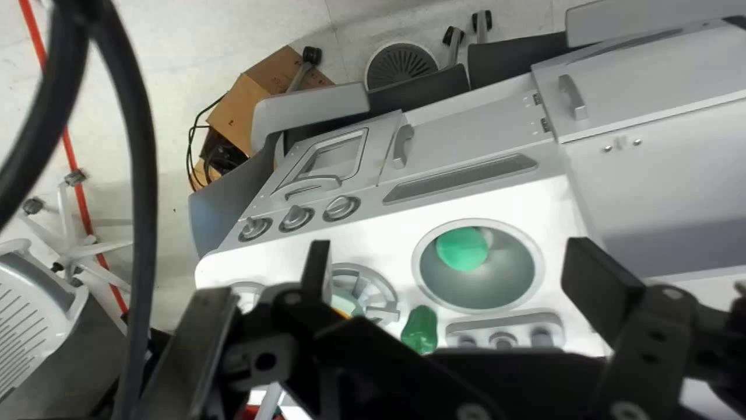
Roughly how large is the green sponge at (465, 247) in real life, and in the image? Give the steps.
Actual size ≈ 6.1 cm
Endpoints: (441, 260), (484, 238)
Apparent size = √((484 - 441)² + (260 - 238)²) = 48 px
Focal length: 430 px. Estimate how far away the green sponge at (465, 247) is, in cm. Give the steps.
Distance from the camera = focal length · actual size / apparent size = 430 · 6.1 / 48 = 54.6 cm
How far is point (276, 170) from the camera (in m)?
0.831
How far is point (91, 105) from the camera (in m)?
1.548
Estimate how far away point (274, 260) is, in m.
0.607
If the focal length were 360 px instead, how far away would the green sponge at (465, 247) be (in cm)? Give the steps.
Distance from the camera = focal length · actual size / apparent size = 360 · 6.1 / 48 = 45.8 cm
